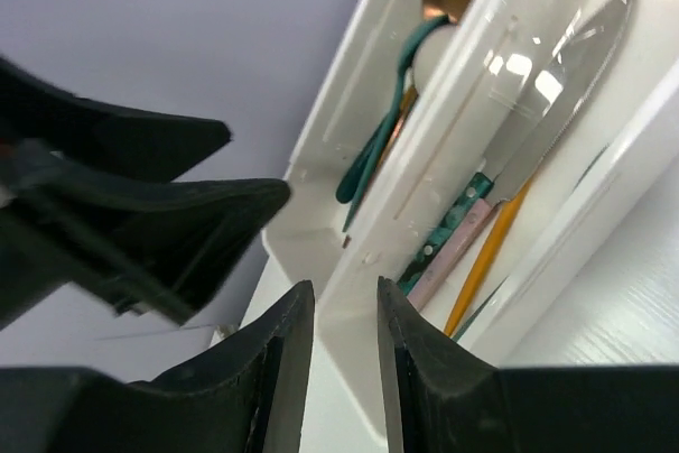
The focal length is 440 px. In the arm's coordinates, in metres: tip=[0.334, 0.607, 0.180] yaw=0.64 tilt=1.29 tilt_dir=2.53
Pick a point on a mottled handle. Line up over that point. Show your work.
Mottled handle: pixel (474, 222)
Going straight down, the gripper lands at: (534, 309)
Error right in the picture ≈ -0.025 m
Error up in the picture ≈ 0.051 m
Picture right, in the arm's axes = (cos(yaw), sin(yaw)) = (cos(0.64), sin(0.64)) = (0.802, 0.597)
Picture up, in the arm's axes = (-sin(yaw), cos(yaw)) = (-0.597, 0.802)
Move = error right × picture right + error up × picture up = -0.025 × (0.802, 0.597) + 0.051 × (-0.597, 0.802) = (-0.050, 0.026) m
Target = tip + move = (0.334, 0.607) + (-0.050, 0.026) = (0.284, 0.633) m
Length of the move = √((-0.050)² + 0.026²) = 0.056 m
Lined up before the move (within 0.02 m)? 0.056 ≥ 0.02, so no
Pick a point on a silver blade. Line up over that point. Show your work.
Silver blade: pixel (568, 79)
Going straight down, the gripper lands at: (534, 309)
Error right in the picture ≈ 0.040 m
Error up in the picture ≈ 0.115 m
Picture right, in the arm's axes = (cos(yaw), sin(yaw)) = (cos(0.64), sin(0.64)) = (0.802, 0.597)
Picture up, in the arm's axes = (-sin(yaw), cos(yaw)) = (-0.597, 0.802)
Move = error right × picture right + error up × picture up = 0.040 × (0.802, 0.597) + 0.115 × (-0.597, 0.802) = (-0.037, 0.116) m
Target = tip + move = (0.334, 0.607) + (-0.037, 0.116) = (0.297, 0.723) m
Length of the move = √((-0.037)² + 0.116²) = 0.122 m
Lined up before the move (within 0.02 m)? 0.122 ≥ 0.02, so no
